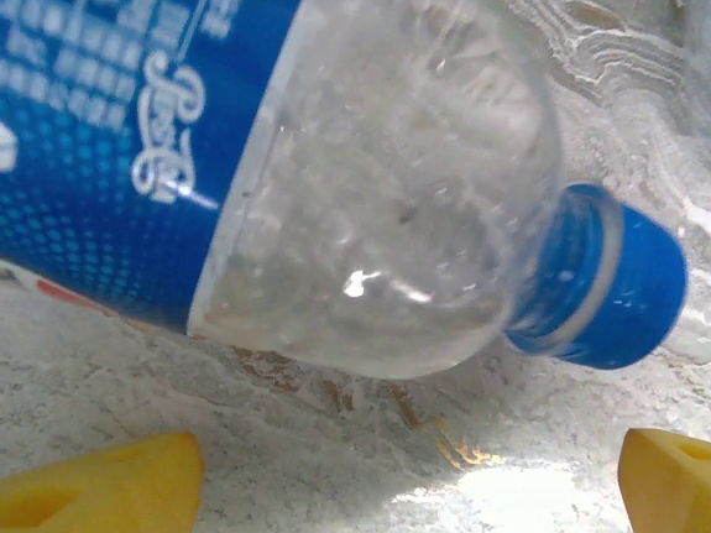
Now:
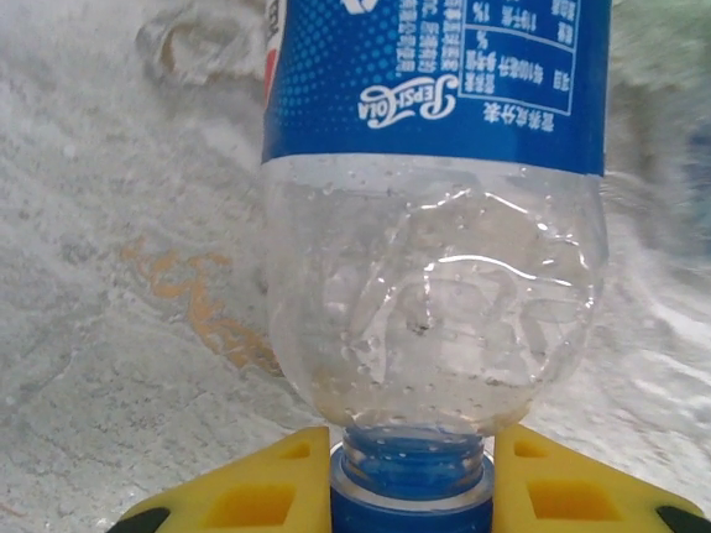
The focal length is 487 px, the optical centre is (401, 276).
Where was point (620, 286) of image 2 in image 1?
[644, 185]
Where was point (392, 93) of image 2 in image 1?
moved
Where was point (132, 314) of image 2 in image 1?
out of view
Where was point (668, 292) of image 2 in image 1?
[704, 190]
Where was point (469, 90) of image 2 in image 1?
moved
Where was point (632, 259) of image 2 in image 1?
[658, 149]
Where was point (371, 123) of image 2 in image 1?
moved
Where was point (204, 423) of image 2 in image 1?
[105, 412]
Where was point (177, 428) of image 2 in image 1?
[67, 422]
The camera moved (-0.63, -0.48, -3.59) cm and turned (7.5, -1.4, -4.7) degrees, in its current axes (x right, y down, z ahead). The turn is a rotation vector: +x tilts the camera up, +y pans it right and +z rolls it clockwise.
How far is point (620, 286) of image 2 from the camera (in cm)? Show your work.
Match in image 1: (644, 185)
Lens distortion: small
With the camera's turn undone = (644, 185) rotated by (-7.5, 1.4, 4.7) degrees = (660, 270)
Disparity in x = 660 - 620 = 40 px
Pixels from centre = 660 - 401 = 259 px
Depth = (focal length * move right - pixels from centre * move ahead) / disparity = (487 * (-0.63) - 259 * (-3.59)) / 40 = (-306.81 - (-929.81)) / 40 = 623 / 40 = 15.6 cm
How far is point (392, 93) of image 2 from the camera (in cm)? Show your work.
Match in image 1: it moved, so can't triangulate
Depth by eye ≈ 6.1 cm
